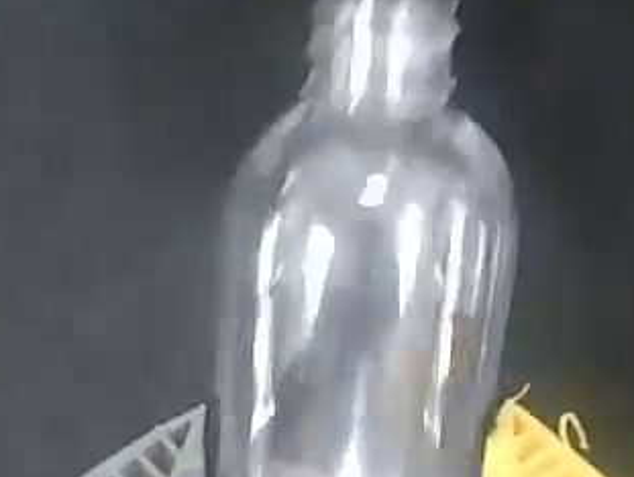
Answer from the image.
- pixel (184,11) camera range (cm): 16.1
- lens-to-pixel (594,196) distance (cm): 15.8
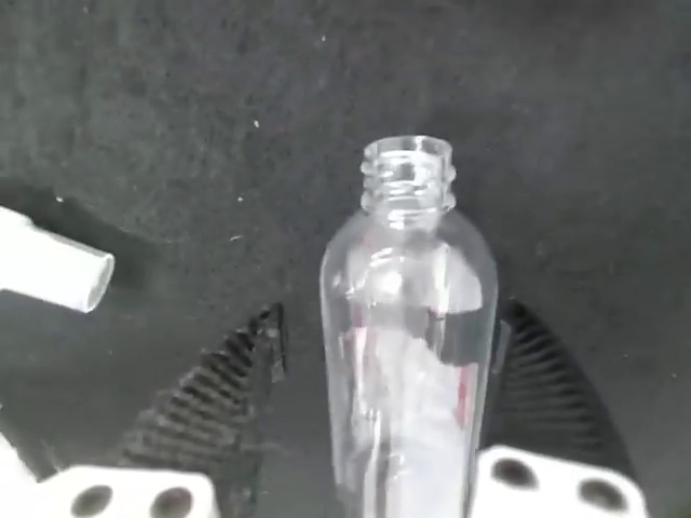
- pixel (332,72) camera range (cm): 11.7
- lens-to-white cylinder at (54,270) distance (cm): 14.1
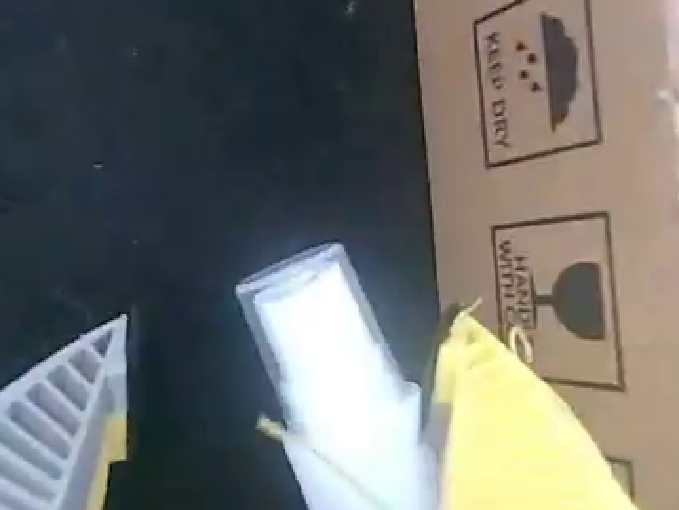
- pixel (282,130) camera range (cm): 16.7
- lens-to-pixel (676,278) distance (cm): 12.4
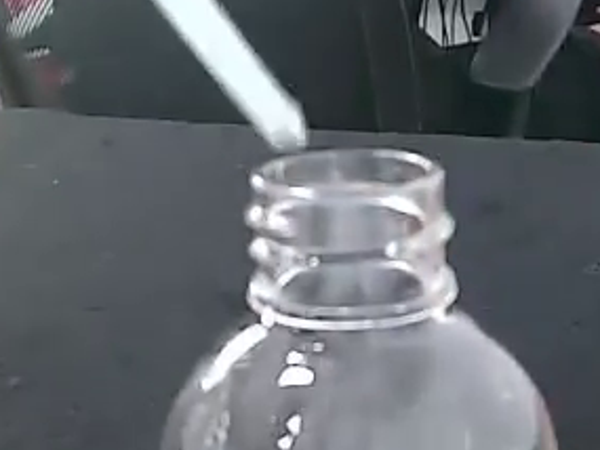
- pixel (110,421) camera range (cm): 36.8
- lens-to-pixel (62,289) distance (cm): 44.6
